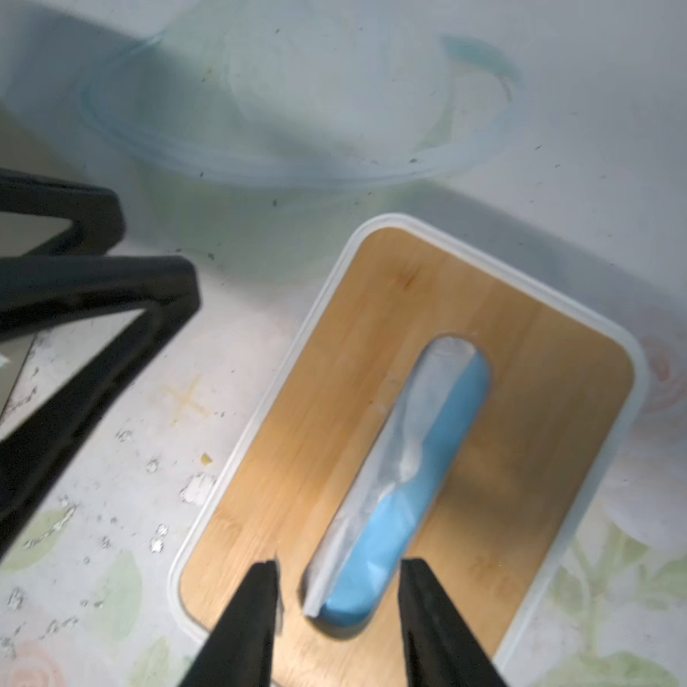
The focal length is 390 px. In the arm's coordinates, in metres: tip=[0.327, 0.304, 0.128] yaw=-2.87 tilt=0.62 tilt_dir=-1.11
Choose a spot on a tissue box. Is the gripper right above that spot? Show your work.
Tissue box: at (366, 369)
Where the gripper would land: (347, 518)
Offset right in the image ≈ 0.007 m
Offset up in the image ≈ 0.053 m
Image right, in the arm's axes = (cos(yaw), sin(yaw)) = (cos(-2.87), sin(-2.87)) = (-0.963, -0.268)
Image up, in the arm's axes = (-sin(yaw), cos(yaw)) = (0.268, -0.963)
Move = offset right · image right + offset up · image up = 0.007 · (-0.963, -0.268) + 0.053 · (0.268, -0.963) = (0.007, -0.053) m
Goal = tip + move = (0.327, 0.304) + (0.007, -0.053) = (0.334, 0.251) m
Distance to move = √(0.007² + (-0.053)²) = 0.053 m
Lined up (within 0.02 m)? 0.053 ≥ 0.02, so no
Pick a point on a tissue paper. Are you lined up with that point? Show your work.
Tissue paper: at (414, 475)
Where the gripper would land: (347, 518)
Offset right in the image ≈ 0.025 m
Offset up in the image ≈ 0.015 m
Image right, in the arm's axes = (cos(yaw), sin(yaw)) = (cos(-2.87), sin(-2.87)) = (-0.963, -0.268)
Image up, in the arm's axes = (-sin(yaw), cos(yaw)) = (0.268, -0.963)
Move = offset right · image right + offset up · image up = 0.025 · (-0.963, -0.268) + 0.015 · (0.268, -0.963) = (-0.020, -0.021) m
Goal = tip + move = (0.327, 0.304) + (-0.020, -0.021) = (0.307, 0.283) m
Distance to move = √((-0.020)² + (-0.021)²) = 0.029 m
Lined up (within 0.02 m)? 0.029 ≥ 0.02, so no
